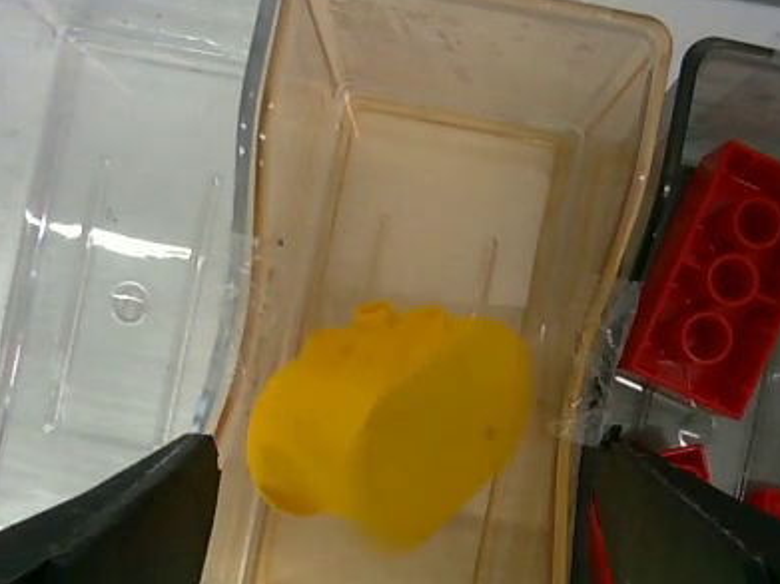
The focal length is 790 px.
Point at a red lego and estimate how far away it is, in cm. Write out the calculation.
Pixel: (753, 216)
Edge pixels: (675, 391), (777, 162)
Apparent size = √((777 − 675)² + (391 − 162)²) = 251 px
Physical size ≈ 6.3 cm
Distance = focal length × physical size ÷ apparent size = 790 × 6.3 ÷ 251 = 19.8 cm
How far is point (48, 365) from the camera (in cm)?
22.2
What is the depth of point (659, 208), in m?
0.16
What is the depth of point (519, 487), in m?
0.22
